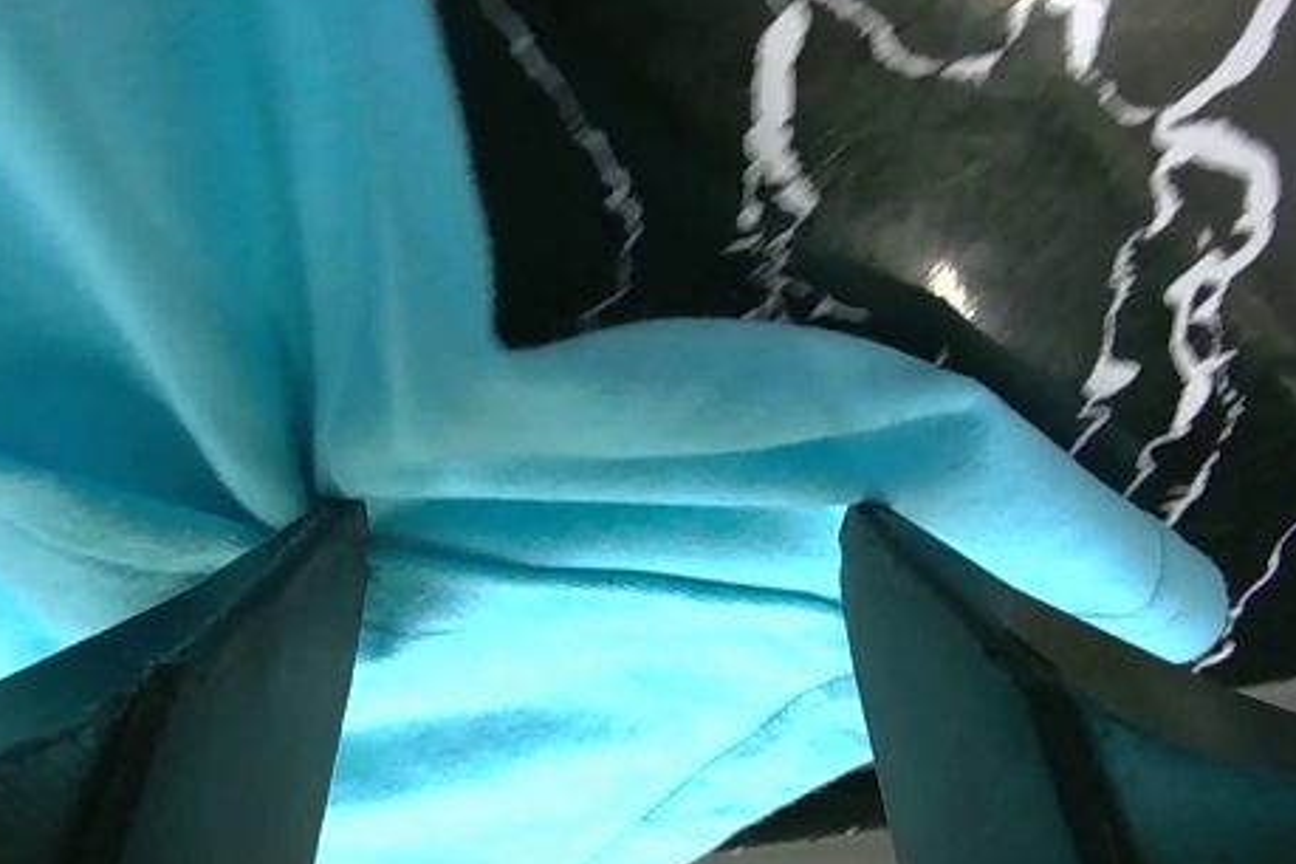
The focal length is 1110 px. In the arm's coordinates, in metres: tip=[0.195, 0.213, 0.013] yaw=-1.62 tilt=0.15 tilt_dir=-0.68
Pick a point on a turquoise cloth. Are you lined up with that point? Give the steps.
Turquoise cloth: pixel (97, 255)
Going straight down, the gripper lands at: (599, 529)
Offset right in the image ≈ -0.050 m
Offset up in the image ≈ 0.050 m
Image right, in the arm's axes = (cos(yaw), sin(yaw)) = (cos(-1.62), sin(-1.62)) = (-0.049, -0.999)
Image up, in the arm's axes = (-sin(yaw), cos(yaw)) = (0.999, -0.049)
Move = offset right · image right + offset up · image up = -0.050 · (-0.049, -0.999) + 0.050 · (0.999, -0.049) = (0.052, 0.048) m
Target = tip + move = (0.195, 0.213) + (0.052, 0.048) = (0.247, 0.261) m
Length of the move = √(0.052² + 0.048²) = 0.071 m
Lined up (within 0.02 m)? 0.071 ≥ 0.02, so no
